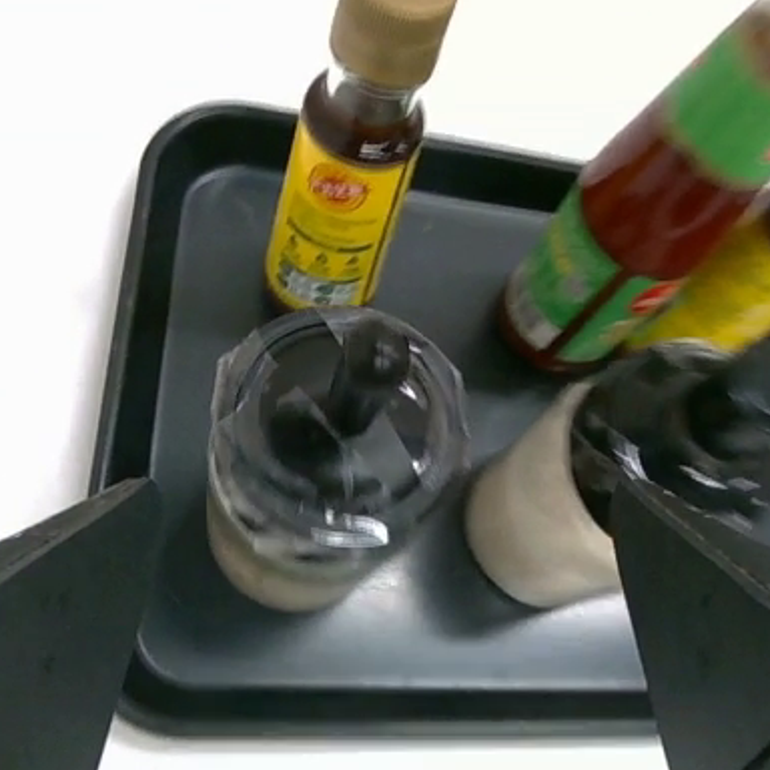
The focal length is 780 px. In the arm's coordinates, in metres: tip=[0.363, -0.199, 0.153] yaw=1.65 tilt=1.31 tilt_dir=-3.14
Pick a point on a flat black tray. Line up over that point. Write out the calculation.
Flat black tray: at (173, 221)
Spot straight below the gripper: (347, 542)
Error right in the picture ≈ -0.056 m
Error up in the picture ≈ 0.151 m
Picture right, in the arm's axes = (cos(yaw), sin(yaw)) = (cos(1.65), sin(1.65)) = (-0.079, 0.997)
Picture up, in the arm's axes = (-sin(yaw), cos(yaw)) = (-0.997, -0.079)
Move = error right · picture right + error up · picture up = -0.056 · (-0.079, 0.997) + 0.151 · (-0.997, -0.079) = (-0.146, -0.068) m
Target = tip + move = (0.363, -0.199) + (-0.146, -0.068) = (0.217, -0.267) m
Distance to move = √((-0.146)² + (-0.068)²) = 0.161 m
Lined up to begin with (within 0.02 m)? 0.161 ≥ 0.02, so no
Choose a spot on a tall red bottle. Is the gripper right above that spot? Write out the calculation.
Tall red bottle: at (664, 161)
Spot straight below the gripper: (347, 542)
Error right in the picture ≈ 0.086 m
Error up in the picture ≈ 0.115 m
Picture right, in the arm's axes = (cos(yaw), sin(yaw)) = (cos(1.65), sin(1.65)) = (-0.079, 0.997)
Picture up, in the arm's axes = (-sin(yaw), cos(yaw)) = (-0.997, -0.079)
Move = error right · picture right + error up · picture up = 0.086 · (-0.079, 0.997) + 0.115 · (-0.997, -0.079) = (-0.121, 0.077) m
Target = tip + move = (0.363, -0.199) + (-0.121, 0.077) = (0.242, -0.122) m
Distance to move = √((-0.121)² + 0.077²) = 0.143 m
Lined up (within 0.02 m)? 0.143 ≥ 0.02, so no
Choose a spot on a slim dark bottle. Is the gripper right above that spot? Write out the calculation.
Slim dark bottle: at (353, 141)
Spot straight below the gripper: (347, 542)
Error right in the picture ≈ -0.003 m
Error up in the picture ≈ 0.114 m
Picture right, in the arm's axes = (cos(yaw), sin(yaw)) = (cos(1.65), sin(1.65)) = (-0.079, 0.997)
Picture up, in the arm's axes = (-sin(yaw), cos(yaw)) = (-0.997, -0.079)
Move = error right · picture right + error up · picture up = -0.003 · (-0.079, 0.997) + 0.114 · (-0.997, -0.079) = (-0.113, -0.012) m
Target = tip + move = (0.363, -0.199) + (-0.113, -0.012) = (0.250, -0.211) m
Distance to move = √((-0.113)² + (-0.012)²) = 0.114 m
Lined up (within 0.02 m)? 0.114 ≥ 0.02, so no
